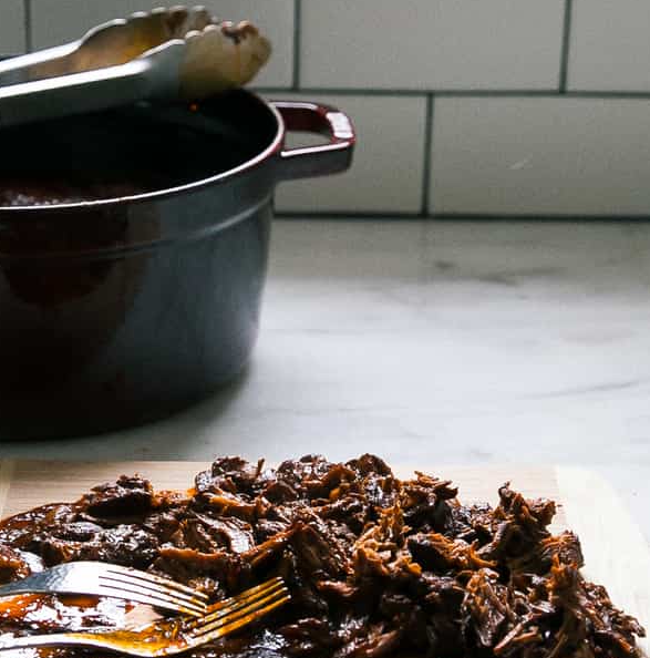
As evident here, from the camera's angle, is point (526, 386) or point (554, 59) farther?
point (554, 59)

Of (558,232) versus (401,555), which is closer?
(401,555)

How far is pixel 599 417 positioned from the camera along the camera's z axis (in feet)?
3.54

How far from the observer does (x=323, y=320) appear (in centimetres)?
122

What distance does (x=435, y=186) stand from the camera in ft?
4.60

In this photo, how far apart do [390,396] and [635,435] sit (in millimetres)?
154

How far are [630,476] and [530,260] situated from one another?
1.17 feet

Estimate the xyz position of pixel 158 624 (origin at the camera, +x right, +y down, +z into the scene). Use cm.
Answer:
(-8, 14, 81)

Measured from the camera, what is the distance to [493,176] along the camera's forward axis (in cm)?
140

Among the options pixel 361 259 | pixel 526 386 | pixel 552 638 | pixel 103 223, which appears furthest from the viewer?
pixel 361 259

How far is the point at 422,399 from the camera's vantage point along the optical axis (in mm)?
1097

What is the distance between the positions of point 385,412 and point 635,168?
0.42 meters

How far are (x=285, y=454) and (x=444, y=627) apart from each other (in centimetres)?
25

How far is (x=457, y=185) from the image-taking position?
1403mm

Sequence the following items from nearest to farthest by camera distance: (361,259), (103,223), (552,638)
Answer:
(552,638) → (103,223) → (361,259)

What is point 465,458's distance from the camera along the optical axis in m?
1.02

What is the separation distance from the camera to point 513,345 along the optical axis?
1183mm

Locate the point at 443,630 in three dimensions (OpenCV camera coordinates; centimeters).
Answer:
(5, 14, 79)

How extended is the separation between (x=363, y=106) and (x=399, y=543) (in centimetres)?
59

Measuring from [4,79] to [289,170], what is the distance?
7.4 inches

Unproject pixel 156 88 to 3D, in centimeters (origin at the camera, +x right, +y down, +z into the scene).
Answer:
(-10, -15, 107)

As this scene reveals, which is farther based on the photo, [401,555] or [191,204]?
[191,204]

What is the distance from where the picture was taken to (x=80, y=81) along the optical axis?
3.41 ft
